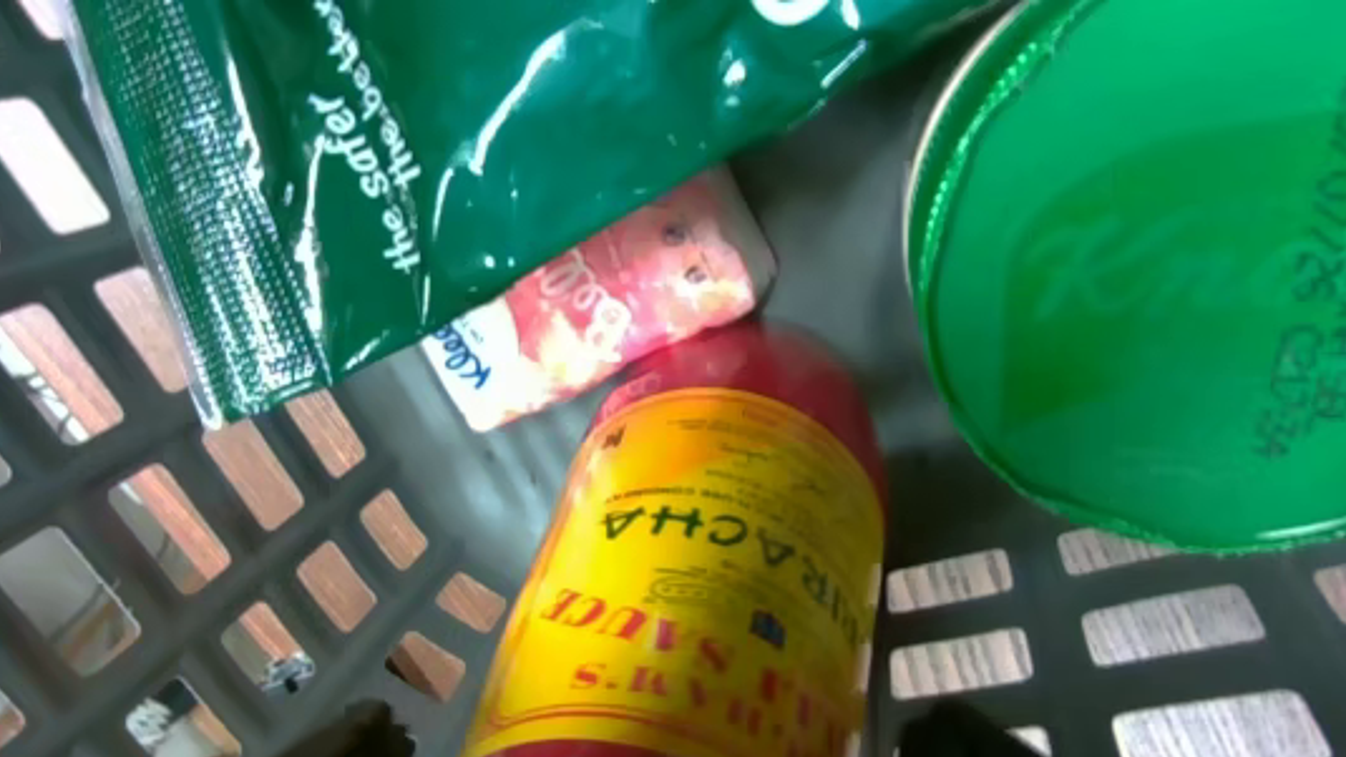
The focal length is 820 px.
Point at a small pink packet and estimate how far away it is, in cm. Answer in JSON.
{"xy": [670, 275], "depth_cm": 15.4}
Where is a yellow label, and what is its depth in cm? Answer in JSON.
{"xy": [693, 619], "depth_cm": 9.6}
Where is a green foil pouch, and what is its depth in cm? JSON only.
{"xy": [373, 149], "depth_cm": 11.7}
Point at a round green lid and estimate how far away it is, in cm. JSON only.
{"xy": [1188, 192], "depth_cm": 7.8}
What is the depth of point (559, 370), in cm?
17.0
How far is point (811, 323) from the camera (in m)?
0.178
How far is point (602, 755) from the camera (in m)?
0.084
